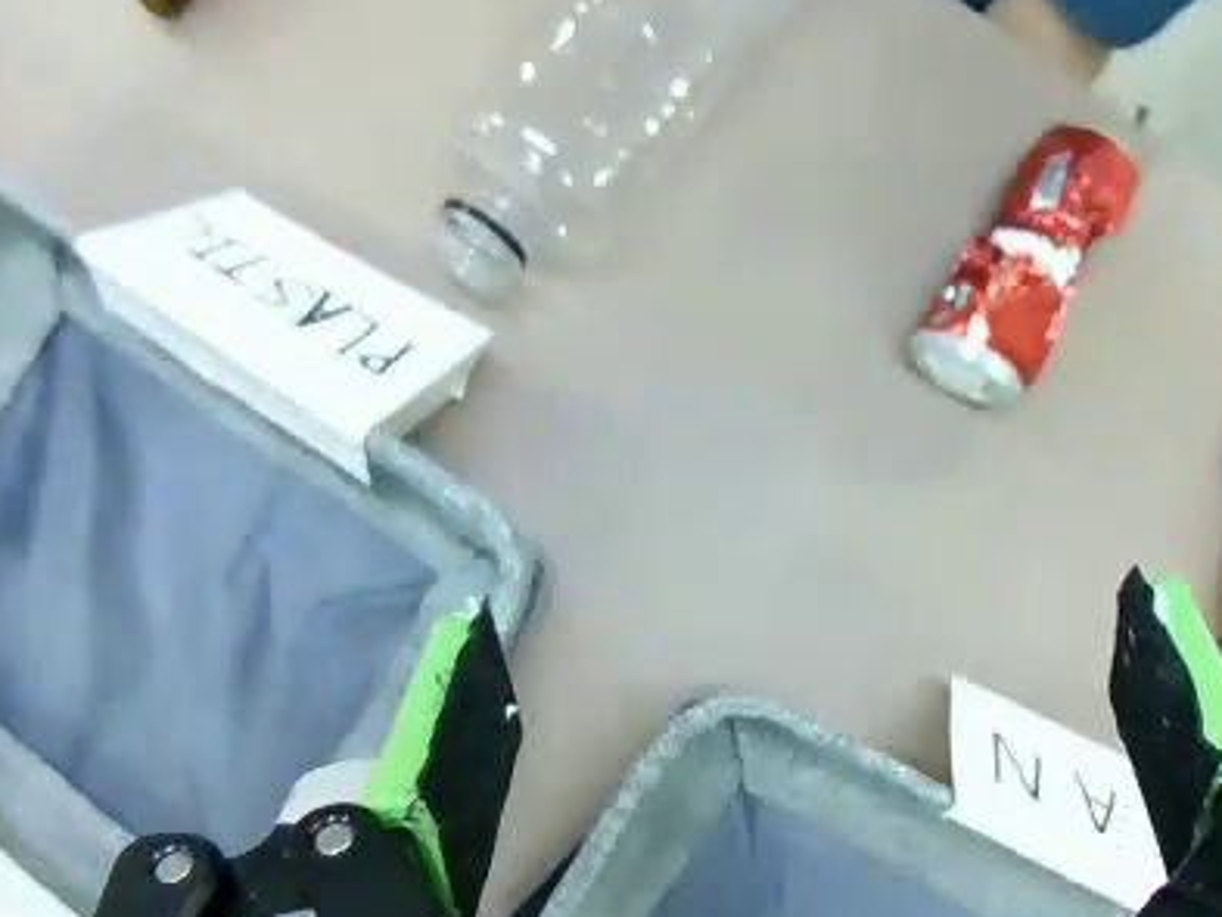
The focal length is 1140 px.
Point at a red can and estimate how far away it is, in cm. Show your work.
Position in the image: (1024, 262)
Endpoints: (948, 396), (1111, 139)
Size in the image = √((1111 − 948)² + (396 − 139)²) = 304 px
True size ≈ 13.4 cm
Depth = focal length × true size ÷ size in the image = 1140 × 13.4 ÷ 304 = 50.2 cm
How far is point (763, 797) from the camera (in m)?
0.42
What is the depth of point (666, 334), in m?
0.47
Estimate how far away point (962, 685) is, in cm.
42.0
